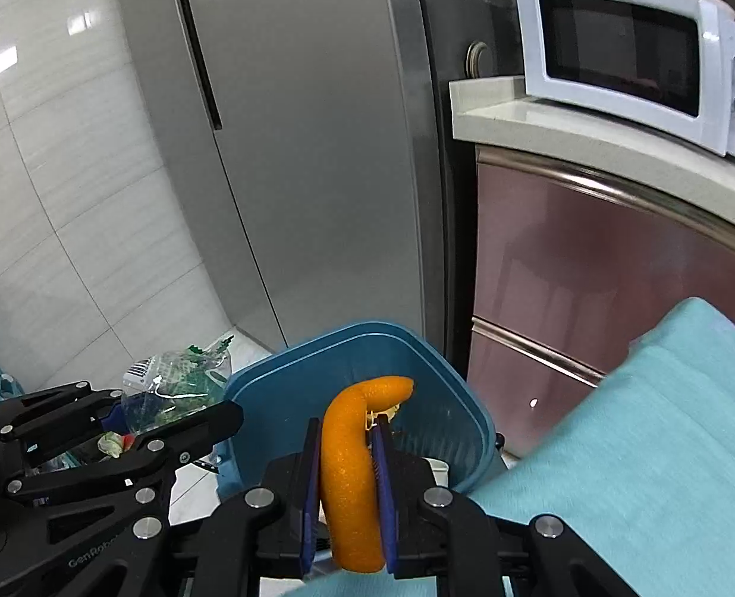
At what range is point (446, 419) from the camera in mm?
297

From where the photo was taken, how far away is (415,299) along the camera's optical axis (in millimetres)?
652

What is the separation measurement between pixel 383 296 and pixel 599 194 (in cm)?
43.4

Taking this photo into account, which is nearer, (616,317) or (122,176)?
(616,317)

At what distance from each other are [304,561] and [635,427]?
197 millimetres

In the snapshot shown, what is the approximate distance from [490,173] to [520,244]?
0.399 feet

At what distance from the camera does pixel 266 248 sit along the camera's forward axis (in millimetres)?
883

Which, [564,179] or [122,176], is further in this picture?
[122,176]

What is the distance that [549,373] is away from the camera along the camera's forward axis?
2.024ft

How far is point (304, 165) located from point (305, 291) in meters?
0.341

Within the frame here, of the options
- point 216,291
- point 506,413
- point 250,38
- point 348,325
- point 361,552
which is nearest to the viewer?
point 361,552

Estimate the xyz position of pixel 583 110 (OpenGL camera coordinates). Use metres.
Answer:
(0.390, 0.352, -0.512)

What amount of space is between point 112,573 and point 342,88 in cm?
58.1

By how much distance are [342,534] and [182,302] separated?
1358 millimetres

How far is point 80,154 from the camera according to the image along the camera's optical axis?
77.9cm

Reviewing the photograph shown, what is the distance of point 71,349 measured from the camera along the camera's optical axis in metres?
0.941

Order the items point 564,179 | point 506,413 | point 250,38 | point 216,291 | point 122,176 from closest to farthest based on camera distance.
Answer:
point 564,179
point 250,38
point 506,413
point 122,176
point 216,291

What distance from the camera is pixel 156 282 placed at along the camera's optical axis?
1.149m

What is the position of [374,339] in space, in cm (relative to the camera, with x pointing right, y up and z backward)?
(0.7, -3.7, -32.8)

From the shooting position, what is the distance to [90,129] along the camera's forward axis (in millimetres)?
772

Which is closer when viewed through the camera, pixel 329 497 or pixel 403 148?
pixel 329 497

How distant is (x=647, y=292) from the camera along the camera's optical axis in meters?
0.420

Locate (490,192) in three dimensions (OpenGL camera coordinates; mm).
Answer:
(191, 169, -531)
